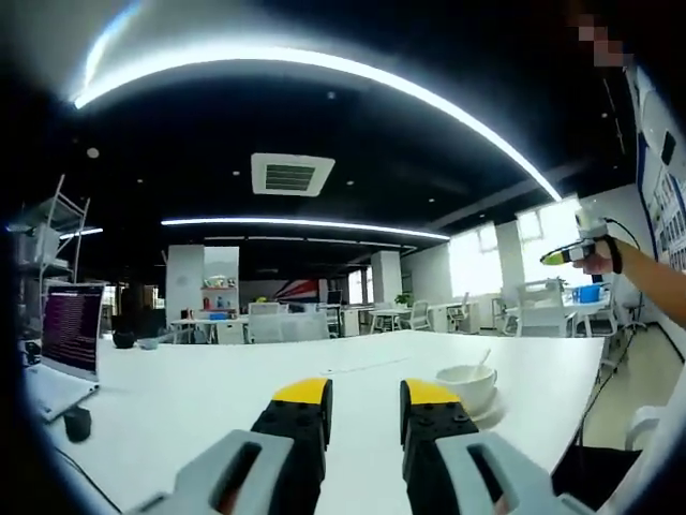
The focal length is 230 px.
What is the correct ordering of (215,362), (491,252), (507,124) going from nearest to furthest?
(215,362), (507,124), (491,252)

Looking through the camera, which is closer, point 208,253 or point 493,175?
point 493,175

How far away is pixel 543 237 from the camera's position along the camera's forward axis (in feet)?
11.146

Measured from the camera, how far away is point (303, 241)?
565.8cm

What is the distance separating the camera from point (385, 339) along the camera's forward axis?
1.126 metres

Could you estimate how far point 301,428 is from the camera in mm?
69

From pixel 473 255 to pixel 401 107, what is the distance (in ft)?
14.895

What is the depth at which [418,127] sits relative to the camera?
6.596 ft

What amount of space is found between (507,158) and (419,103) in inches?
65.62

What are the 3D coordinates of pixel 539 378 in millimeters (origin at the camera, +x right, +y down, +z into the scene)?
(388, 216, 336)

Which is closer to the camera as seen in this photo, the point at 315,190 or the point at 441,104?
the point at 441,104

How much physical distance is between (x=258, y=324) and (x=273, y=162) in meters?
1.821

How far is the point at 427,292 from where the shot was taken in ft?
20.909

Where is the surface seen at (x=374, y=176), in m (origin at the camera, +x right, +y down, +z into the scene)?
(0.218, -1.435, 2.987)

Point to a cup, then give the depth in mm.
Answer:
(467, 377), 339 mm

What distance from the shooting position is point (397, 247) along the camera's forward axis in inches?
246.16

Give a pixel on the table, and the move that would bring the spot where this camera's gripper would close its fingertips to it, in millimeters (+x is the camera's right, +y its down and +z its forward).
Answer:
(213, 386), offset (-356, 218, 304)

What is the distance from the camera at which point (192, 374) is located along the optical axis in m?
0.481

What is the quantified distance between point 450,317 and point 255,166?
15.014 ft
